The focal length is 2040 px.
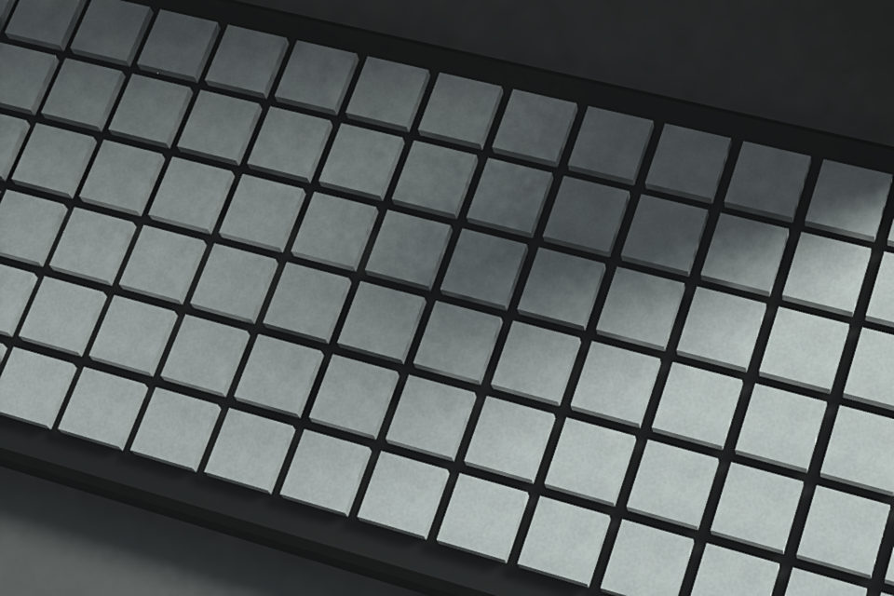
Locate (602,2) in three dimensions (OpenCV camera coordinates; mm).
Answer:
(39, -75, 515)

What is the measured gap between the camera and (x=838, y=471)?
441 millimetres

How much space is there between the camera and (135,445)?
47.1 cm

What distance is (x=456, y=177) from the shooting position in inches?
19.06

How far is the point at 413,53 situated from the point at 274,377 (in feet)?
0.296

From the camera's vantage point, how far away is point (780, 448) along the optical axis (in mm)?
445

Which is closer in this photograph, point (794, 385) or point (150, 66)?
point (794, 385)

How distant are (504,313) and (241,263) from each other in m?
0.064

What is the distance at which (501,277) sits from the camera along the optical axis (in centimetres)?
47.2

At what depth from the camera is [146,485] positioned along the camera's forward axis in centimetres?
47.0

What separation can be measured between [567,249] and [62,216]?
125 mm

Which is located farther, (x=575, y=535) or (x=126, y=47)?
(x=126, y=47)

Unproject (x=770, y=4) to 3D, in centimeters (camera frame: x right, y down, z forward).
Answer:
(8.0, -7.3, 50.7)

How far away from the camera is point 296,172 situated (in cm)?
49.2

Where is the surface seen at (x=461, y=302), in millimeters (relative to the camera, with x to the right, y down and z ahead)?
(3, 1, 475)

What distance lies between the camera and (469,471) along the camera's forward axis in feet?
1.504

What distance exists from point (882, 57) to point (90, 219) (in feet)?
0.644

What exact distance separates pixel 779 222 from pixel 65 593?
0.187m

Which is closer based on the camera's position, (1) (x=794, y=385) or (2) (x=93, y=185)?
(1) (x=794, y=385)

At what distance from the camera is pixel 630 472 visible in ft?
1.482
